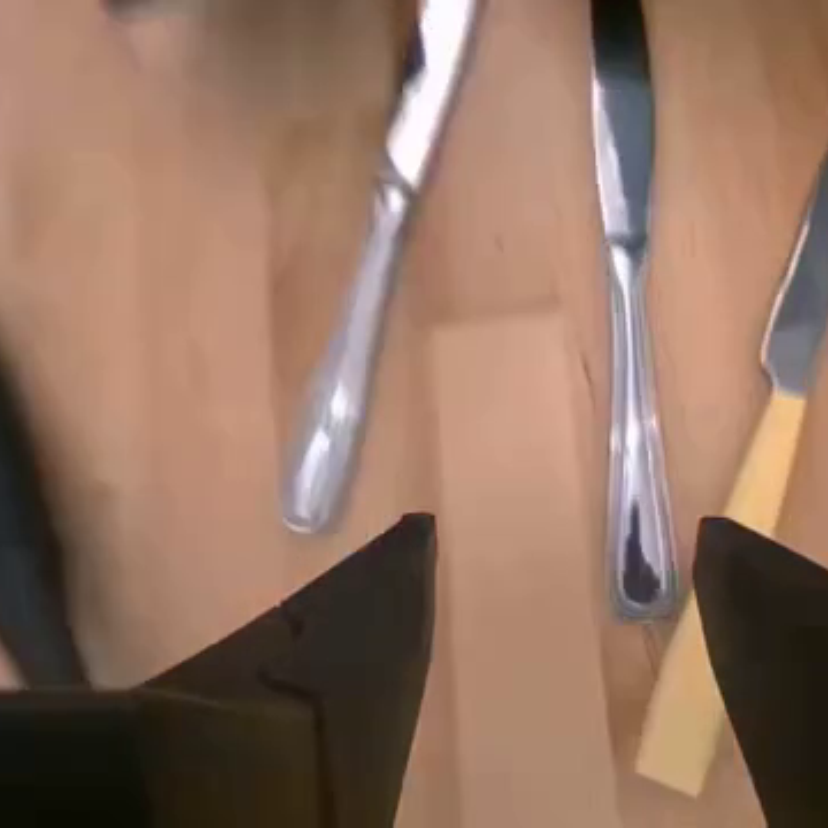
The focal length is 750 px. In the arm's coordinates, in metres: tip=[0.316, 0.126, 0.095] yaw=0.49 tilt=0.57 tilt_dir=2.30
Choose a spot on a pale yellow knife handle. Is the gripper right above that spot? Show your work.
Pale yellow knife handle: pixel (684, 714)
Where the gripper would land: (598, 552)
Error right in the image ~ 0.022 m
Error up in the image ~ -0.044 m
Image right, in the arm's axes = (cos(yaw), sin(yaw)) = (cos(0.49), sin(0.49)) = (0.882, 0.471)
Image up, in the arm's axes = (-sin(yaw), cos(yaw)) = (-0.471, 0.882)
Move = error right * image right + error up * image up = 0.022 * (0.882, 0.471) + (-0.044) * (-0.471, 0.882) = (0.040, -0.028) m
Goal = tip + move = (0.316, 0.126) + (0.040, -0.028) = (0.356, 0.098) m
Length of the move = sqrt(0.040**2 + (-0.028)**2) = 0.049 m
Lined up (within 0.02 m)? 0.049 >= 0.02, so no
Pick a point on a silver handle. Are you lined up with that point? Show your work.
Silver handle: pixel (638, 520)
Where the gripper would land: (598, 552)
Error right in the image ~ 0.011 m
Error up in the image ~ 0.009 m
Image right, in the arm's axes = (cos(yaw), sin(yaw)) = (cos(0.49), sin(0.49)) = (0.882, 0.471)
Image up, in the arm's axes = (-sin(yaw), cos(yaw)) = (-0.471, 0.882)
Move = error right * image right + error up * image up = 0.011 * (0.882, 0.471) + 0.009 * (-0.471, 0.882) = (0.005, 0.013) m
Goal = tip + move = (0.316, 0.126) + (0.005, 0.013) = (0.321, 0.139) m
Length of the move = sqrt(0.005**2 + 0.013**2) = 0.014 m
Lined up (within 0.02 m)? 0.014 < 0.02, so yes
